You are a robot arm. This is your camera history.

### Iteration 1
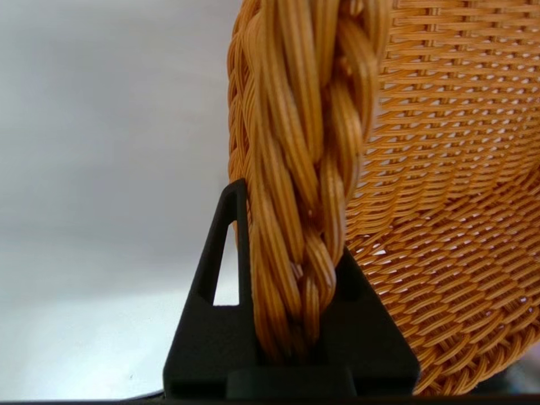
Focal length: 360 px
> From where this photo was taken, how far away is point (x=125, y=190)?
20.9 cm
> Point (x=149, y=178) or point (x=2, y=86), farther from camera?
point (x=149, y=178)
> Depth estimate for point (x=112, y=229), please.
21.6 cm

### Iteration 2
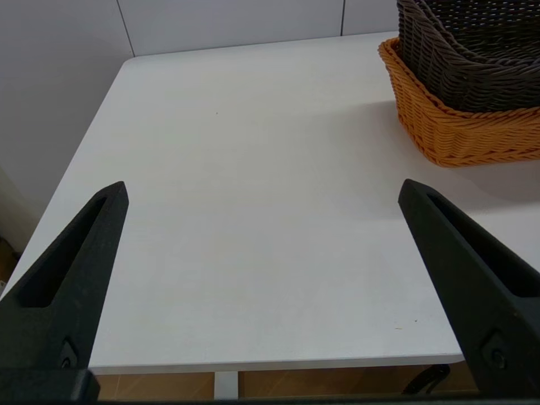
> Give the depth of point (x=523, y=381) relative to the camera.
7.2 cm
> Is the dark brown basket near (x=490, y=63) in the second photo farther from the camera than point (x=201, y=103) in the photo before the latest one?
yep
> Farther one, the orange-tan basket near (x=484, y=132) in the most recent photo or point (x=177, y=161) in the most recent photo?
point (x=177, y=161) in the most recent photo
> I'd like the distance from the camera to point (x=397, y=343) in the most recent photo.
28.8 cm
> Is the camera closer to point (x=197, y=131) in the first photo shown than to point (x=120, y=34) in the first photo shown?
nope
